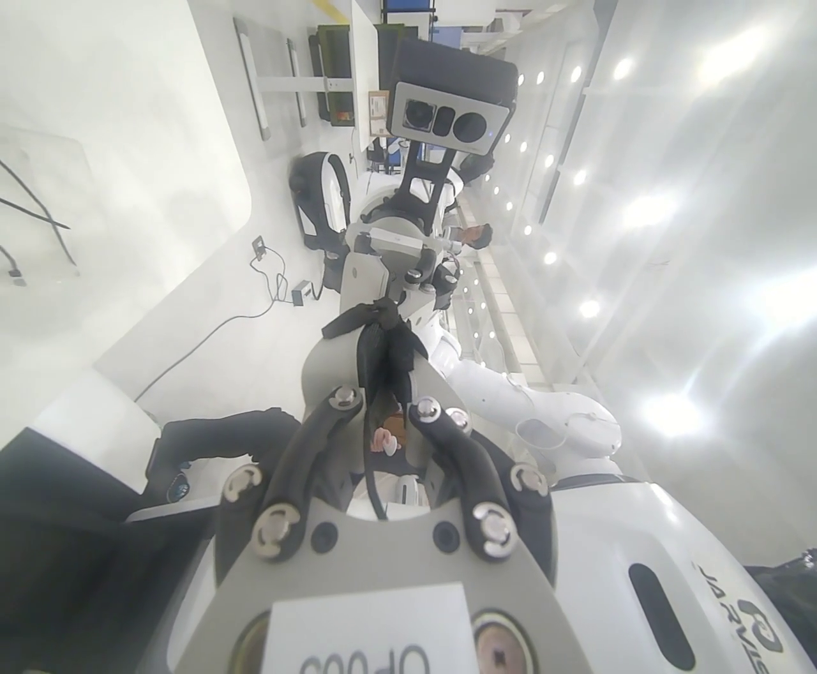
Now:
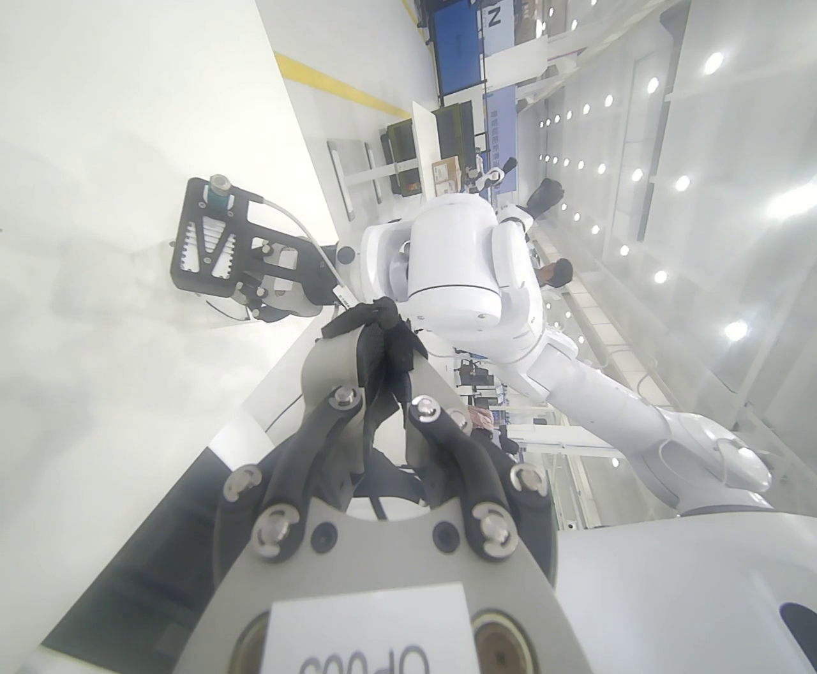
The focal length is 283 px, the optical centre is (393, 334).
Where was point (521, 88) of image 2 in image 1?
[466, 34]
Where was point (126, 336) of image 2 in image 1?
out of view
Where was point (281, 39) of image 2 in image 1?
out of view
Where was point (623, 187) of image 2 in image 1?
[536, 170]
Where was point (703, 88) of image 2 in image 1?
[611, 90]
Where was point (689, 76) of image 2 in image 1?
[603, 74]
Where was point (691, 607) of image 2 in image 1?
[568, 571]
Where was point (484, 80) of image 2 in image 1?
[432, 9]
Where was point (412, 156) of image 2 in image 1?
[346, 74]
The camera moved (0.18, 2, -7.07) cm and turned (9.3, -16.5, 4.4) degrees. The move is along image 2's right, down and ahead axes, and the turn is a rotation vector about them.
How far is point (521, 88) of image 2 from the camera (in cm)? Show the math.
In image 1: (466, 34)
Lens distortion: small
With the camera's turn undone = (466, 34) rotated by (-9.3, 16.5, -4.4) degrees = (522, 87)
Disparity in x = 522 - 521 = 1 px, too small to triangulate
Depth: about 528.7 cm
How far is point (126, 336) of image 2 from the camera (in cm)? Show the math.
In image 1: out of view, so can't triangulate
Depth: about 25.1 cm
